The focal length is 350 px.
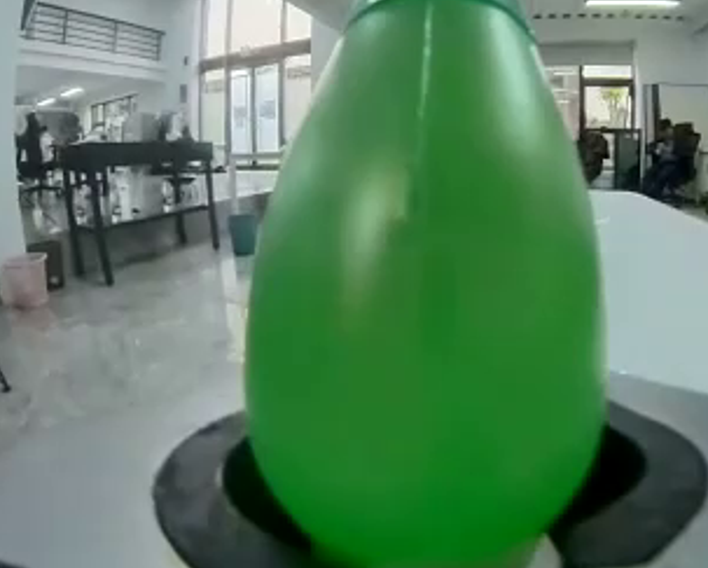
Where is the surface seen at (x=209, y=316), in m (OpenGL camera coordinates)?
(-0.712, -0.179, -1.789)

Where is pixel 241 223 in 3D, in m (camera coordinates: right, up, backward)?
(-0.832, 0.417, -2.594)

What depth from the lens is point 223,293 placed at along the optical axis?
6.722ft

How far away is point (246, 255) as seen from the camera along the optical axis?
2.673 metres

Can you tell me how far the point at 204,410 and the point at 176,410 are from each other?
0.094 metres

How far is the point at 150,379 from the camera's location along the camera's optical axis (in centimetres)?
129.5

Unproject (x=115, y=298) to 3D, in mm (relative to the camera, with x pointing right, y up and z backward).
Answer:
(-1355, -142, -1952)

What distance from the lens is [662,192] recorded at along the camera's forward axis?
350.0 centimetres

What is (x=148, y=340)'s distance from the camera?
1555 millimetres

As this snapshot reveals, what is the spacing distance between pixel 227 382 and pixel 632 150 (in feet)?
18.103

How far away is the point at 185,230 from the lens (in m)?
3.048

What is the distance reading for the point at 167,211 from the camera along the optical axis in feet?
8.240

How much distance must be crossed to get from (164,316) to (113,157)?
104.2cm

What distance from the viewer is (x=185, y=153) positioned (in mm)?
2407

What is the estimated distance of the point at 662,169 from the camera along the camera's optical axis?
10.984 ft
